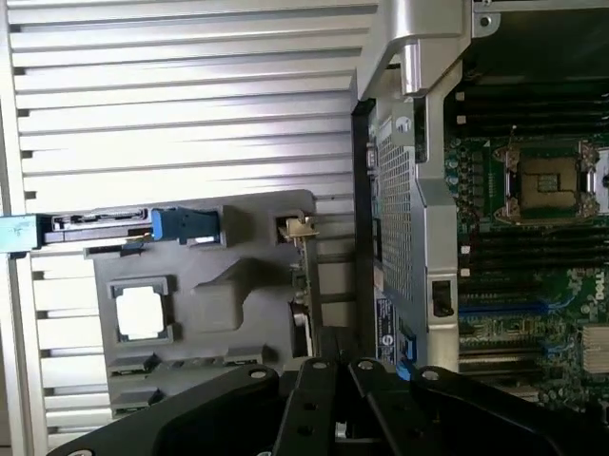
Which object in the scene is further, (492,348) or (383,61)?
(492,348)

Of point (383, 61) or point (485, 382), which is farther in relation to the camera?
point (485, 382)

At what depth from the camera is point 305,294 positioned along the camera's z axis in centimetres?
29.2

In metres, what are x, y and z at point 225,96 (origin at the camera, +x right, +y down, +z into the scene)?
(-0.075, -0.130, 0.357)

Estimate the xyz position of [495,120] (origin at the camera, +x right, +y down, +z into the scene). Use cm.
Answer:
(17.7, -10.4, 34.4)

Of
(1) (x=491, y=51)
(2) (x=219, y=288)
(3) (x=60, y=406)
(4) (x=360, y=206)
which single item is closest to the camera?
(2) (x=219, y=288)

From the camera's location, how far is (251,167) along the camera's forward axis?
0.361 meters

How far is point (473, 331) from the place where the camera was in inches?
14.01

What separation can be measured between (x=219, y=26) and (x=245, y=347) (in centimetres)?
30.8

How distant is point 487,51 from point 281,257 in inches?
9.39

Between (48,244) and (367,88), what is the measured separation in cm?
23.2

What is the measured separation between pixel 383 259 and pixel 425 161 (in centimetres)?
11.1

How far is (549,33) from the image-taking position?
234mm

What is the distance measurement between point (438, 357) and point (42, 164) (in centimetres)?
38.6

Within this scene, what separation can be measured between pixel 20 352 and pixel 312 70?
0.400m

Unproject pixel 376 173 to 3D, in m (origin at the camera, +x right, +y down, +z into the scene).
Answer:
(0.061, -0.050, 0.315)

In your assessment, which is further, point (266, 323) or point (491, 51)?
point (266, 323)

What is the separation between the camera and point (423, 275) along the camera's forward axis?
0.199m

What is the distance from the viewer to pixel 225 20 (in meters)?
0.353

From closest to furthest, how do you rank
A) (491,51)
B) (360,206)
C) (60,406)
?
(491,51) → (360,206) → (60,406)

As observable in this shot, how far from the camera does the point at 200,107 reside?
0.358 metres

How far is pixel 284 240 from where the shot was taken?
32.3 centimetres

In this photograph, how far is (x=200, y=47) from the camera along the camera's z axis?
0.354m
